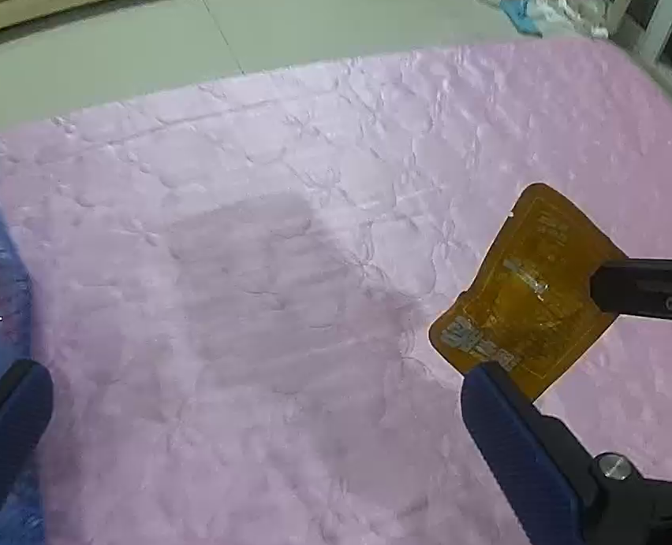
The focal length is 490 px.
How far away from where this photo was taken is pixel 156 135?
1.255ft

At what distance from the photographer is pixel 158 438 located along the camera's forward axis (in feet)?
0.85

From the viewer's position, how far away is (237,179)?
368 mm

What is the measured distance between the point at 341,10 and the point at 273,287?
1.30 m

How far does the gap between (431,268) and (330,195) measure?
0.314ft

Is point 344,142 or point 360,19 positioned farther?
point 360,19

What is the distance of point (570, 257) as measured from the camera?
0.562 feet

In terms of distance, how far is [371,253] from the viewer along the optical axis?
1.140 feet

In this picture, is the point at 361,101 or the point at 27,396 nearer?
the point at 27,396

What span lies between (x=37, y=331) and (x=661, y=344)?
474 mm

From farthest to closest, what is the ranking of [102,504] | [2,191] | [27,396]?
[2,191] → [102,504] → [27,396]

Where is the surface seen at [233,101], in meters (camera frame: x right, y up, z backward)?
(-0.092, 0.156, -0.416)

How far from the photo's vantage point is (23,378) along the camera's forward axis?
8.8 centimetres

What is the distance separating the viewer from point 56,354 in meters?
0.27

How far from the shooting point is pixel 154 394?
27.3 centimetres

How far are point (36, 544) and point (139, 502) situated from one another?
0.07 meters

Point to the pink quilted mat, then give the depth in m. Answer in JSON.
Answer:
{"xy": [287, 244], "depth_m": 0.343}

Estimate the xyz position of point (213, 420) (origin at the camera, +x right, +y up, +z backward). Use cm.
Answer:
(-7.0, -8.9, -27.1)
